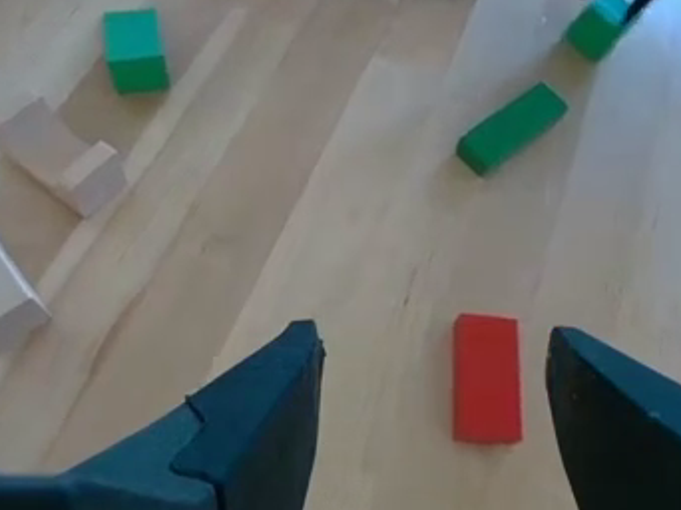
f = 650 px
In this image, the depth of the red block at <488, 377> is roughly 31.9 cm.
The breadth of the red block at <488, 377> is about 3.4 cm.
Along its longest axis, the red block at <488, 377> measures 6.4 cm.
